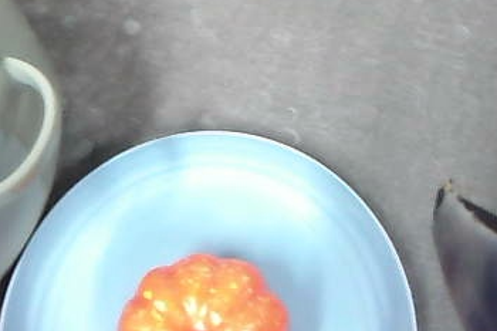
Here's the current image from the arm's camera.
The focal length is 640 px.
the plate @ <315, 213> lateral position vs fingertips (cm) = right by 6
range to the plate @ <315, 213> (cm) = 35
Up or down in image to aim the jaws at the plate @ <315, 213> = down
